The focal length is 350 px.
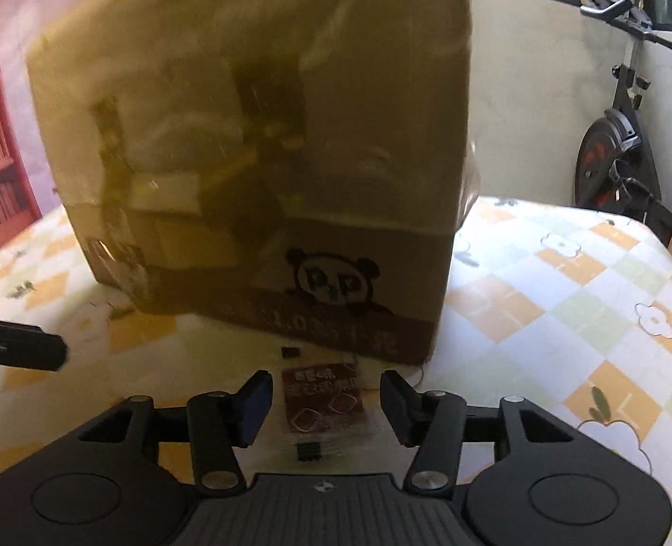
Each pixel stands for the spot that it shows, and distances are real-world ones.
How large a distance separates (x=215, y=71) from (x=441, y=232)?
114 millimetres

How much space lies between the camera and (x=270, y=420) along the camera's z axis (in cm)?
16.2

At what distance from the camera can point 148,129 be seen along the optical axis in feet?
0.50

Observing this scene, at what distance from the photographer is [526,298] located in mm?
226

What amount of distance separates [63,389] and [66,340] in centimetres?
5.3

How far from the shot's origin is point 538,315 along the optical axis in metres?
0.21

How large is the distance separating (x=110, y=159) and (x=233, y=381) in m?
0.15

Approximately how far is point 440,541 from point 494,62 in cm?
156.6

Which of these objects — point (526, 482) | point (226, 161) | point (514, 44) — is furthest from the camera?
point (514, 44)

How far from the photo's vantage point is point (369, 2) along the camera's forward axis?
9.3 centimetres

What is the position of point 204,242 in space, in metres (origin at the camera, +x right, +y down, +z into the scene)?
(-0.067, -0.016, 0.173)

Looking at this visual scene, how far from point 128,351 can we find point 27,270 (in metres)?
0.26

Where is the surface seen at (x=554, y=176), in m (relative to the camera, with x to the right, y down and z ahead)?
(0.973, -0.441, 1.331)

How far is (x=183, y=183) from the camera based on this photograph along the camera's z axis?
6.37 inches

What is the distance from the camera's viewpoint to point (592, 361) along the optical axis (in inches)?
6.80

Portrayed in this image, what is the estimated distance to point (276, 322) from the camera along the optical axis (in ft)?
0.67

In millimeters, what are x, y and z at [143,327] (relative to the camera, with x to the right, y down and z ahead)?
(-137, 37, 226)

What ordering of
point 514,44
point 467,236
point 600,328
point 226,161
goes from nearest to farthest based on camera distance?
point 226,161
point 600,328
point 467,236
point 514,44

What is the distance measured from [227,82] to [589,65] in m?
1.61

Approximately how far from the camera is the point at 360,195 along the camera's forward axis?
0.14 m

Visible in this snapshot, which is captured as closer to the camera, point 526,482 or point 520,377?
point 526,482

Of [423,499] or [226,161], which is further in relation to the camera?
[226,161]

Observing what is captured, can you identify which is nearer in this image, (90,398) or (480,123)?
(90,398)
